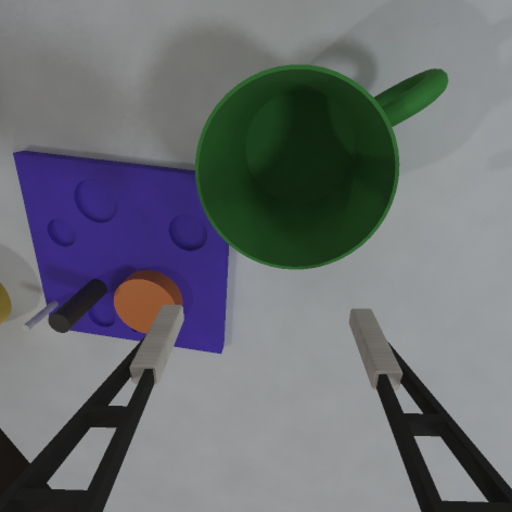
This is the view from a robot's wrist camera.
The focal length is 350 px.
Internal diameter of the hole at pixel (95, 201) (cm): 3.3
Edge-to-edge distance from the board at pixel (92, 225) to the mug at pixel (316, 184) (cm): 1.1
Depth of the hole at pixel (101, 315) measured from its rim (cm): 0.5
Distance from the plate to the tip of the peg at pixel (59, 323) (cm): 5.0
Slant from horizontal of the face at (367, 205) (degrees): 86
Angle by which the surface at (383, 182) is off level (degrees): 87
